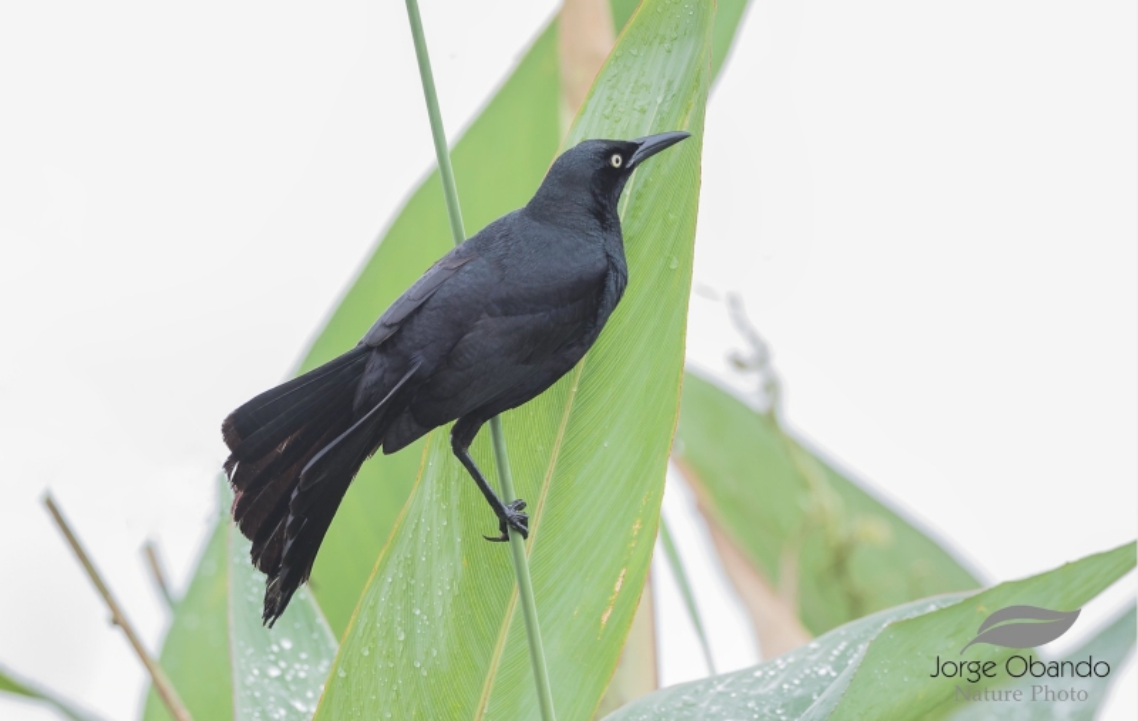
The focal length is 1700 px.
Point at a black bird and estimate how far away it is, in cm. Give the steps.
Location: (440, 359)
Edges: (248, 533), (683, 137)
Size in the image = sqrt((683 - 248)^2 + (533 - 137)^2) = 588 px
Physical size ≈ 28.5 cm
Distance = focal length * physical size / size in the image = 1700 * 28.5 / 588 = 82.4 cm
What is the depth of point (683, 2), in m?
0.869
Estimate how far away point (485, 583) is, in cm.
91.8
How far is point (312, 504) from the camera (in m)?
0.811
